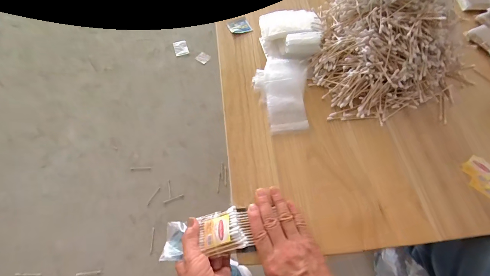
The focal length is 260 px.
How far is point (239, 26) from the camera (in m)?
0.60
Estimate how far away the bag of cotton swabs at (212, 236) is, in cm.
38.6
